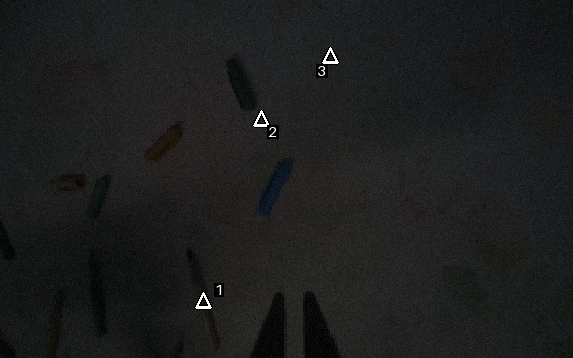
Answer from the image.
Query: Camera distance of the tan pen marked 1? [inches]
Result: about 9.8 inches
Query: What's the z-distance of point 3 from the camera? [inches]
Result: about 8.2 inches
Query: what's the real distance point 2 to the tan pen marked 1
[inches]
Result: about 8.7 inches
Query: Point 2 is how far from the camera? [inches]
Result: about 9.0 inches
